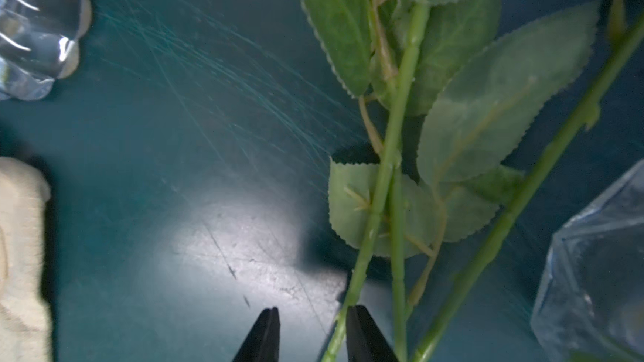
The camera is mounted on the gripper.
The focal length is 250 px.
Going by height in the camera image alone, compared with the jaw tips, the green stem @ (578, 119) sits higher.
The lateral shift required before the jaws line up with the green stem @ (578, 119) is 4 inches to the right.
